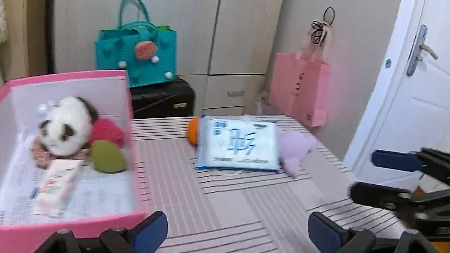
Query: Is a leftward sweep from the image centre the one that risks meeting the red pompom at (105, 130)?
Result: yes
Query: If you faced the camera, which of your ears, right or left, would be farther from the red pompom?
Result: left
